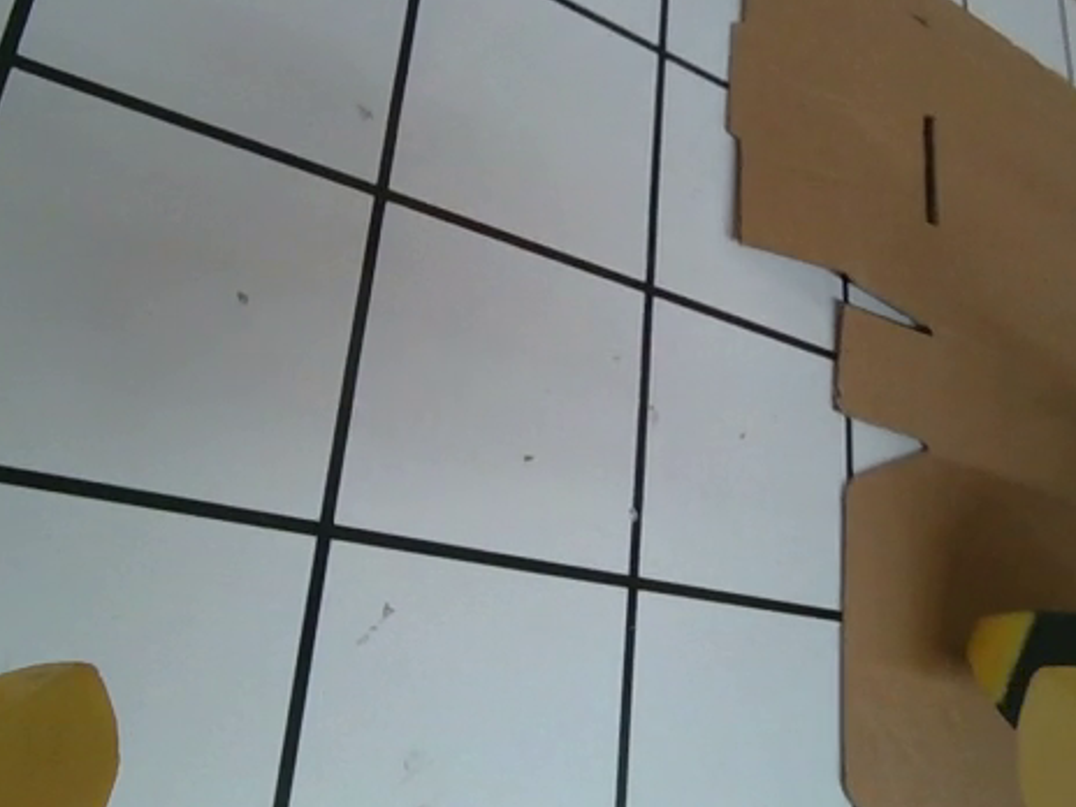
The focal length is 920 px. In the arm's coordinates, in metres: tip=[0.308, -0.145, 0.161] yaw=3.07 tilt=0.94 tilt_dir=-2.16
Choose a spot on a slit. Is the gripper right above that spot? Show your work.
Slit: pixel (931, 126)
Spot straight below the gripper: (202, 689)
Offset right in the picture ≈ 0.305 m
Offset up in the picture ≈ 0.255 m
Picture right, in the arm's axes = (cos(yaw), sin(yaw)) = (cos(3.07), sin(3.07)) = (-0.997, 0.072)
Picture up, in the arm's axes = (-sin(yaw), cos(yaw)) = (-0.072, -0.997)
Move = offset right · picture right + offset up · picture up = 0.305 · (-0.997, 0.072) + 0.255 · (-0.072, -0.997) = (-0.322, -0.232) m
New position = tip + move = (0.308, -0.145) + (-0.322, -0.232) = (-0.014, -0.377) m
Length of the move = √((-0.322)² + (-0.232)²) = 0.397 m
Lined up (within 0.02 m)? 0.397 ≥ 0.02, so no
